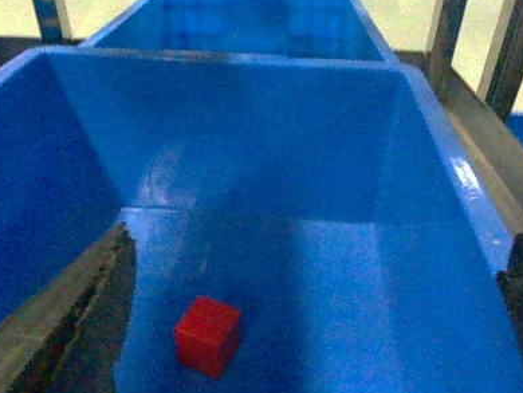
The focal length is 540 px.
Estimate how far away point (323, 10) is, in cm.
88.8
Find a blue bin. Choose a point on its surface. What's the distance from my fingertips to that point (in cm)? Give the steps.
Where the fingertips would meet: at (318, 246), depth ≈ 10.1 cm
Blue bin: at (309, 24), depth ≈ 89.7 cm
Forward = object depth - fingertip depth = 89.7 - 10.1 = 79.6 cm
Right of the fingertips ≈ 5.4 cm
Down from the fingertips ≈ -19.0 cm
Straight-line distance = √(forward² + right² + down²) = √(79.6² + 5.4² + (-19.0)²) = 82.0 cm
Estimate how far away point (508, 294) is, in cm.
9.9
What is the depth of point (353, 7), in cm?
78.3
